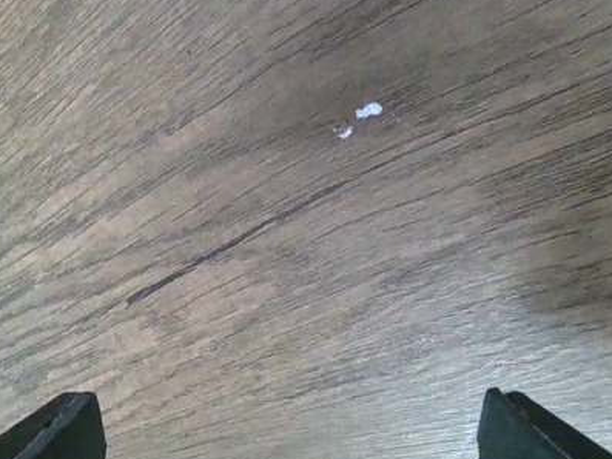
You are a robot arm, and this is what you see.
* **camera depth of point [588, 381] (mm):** 114
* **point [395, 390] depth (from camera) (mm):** 134
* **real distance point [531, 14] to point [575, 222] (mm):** 37
